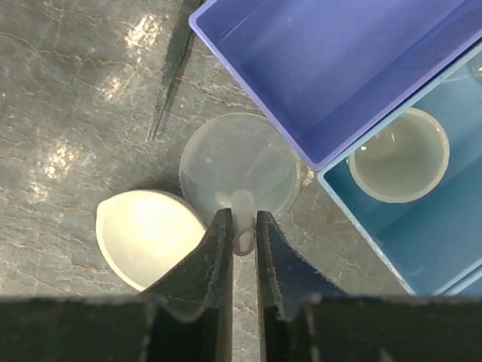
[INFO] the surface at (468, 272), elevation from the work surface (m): 0.073
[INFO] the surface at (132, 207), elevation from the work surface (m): 0.019
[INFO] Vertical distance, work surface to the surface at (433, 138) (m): 0.041
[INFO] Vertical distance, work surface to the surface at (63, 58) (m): 0.000
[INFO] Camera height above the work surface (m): 0.229
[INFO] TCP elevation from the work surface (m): 0.087
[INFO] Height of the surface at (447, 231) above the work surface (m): 0.044
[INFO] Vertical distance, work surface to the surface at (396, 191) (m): 0.041
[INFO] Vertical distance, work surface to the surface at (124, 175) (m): 0.000
